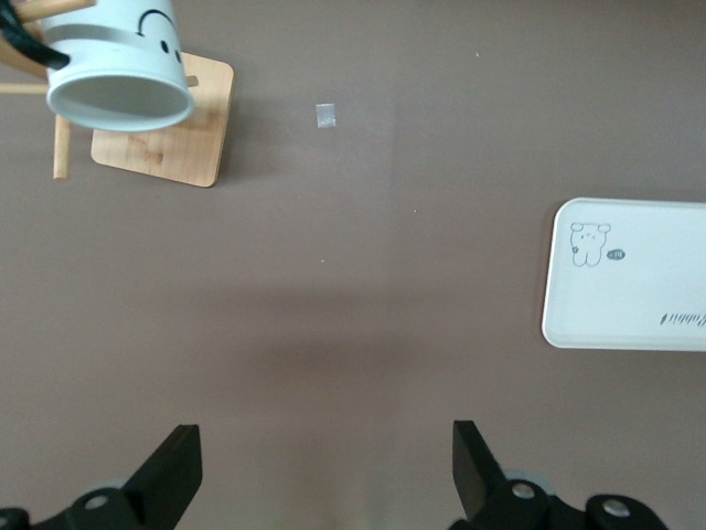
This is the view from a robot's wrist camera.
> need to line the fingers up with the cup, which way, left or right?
left
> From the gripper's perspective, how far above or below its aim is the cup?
up: 19.1 cm
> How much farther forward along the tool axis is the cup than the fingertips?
12.0 cm
